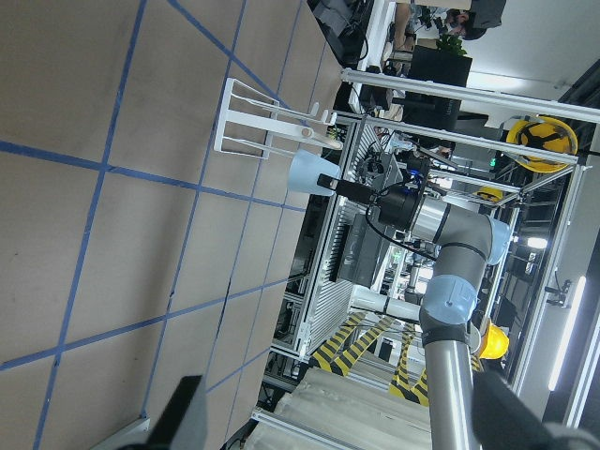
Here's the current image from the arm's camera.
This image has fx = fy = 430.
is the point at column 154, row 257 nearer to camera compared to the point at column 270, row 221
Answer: yes
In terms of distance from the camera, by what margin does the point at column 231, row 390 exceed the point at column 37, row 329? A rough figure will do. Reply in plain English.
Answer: The depth gap between the point at column 37, row 329 and the farther point at column 231, row 390 is 71 cm.
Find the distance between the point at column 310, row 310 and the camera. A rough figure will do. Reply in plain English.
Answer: Looking through the camera, the point at column 310, row 310 is about 203 cm away.
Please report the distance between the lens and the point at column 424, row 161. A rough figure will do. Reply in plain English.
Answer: The point at column 424, row 161 is at a depth of 79 cm.
